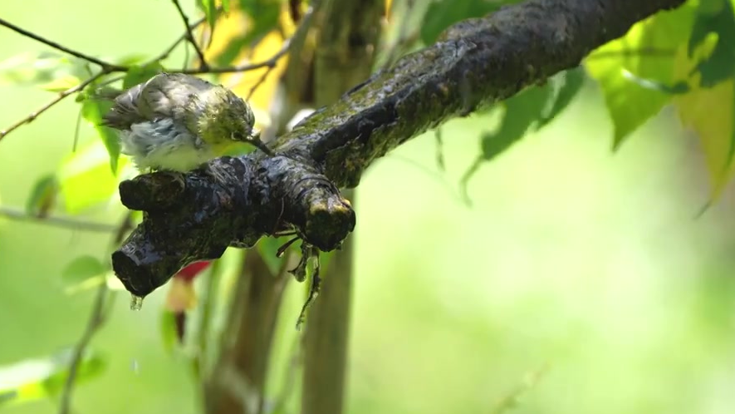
Test: the bird near (178, 121) width greater than 11 cm?
A) Yes
B) No
B
From the camera, how far is the bird near (178, 121)?
A) 45.7 cm
B) 73.1 cm
B
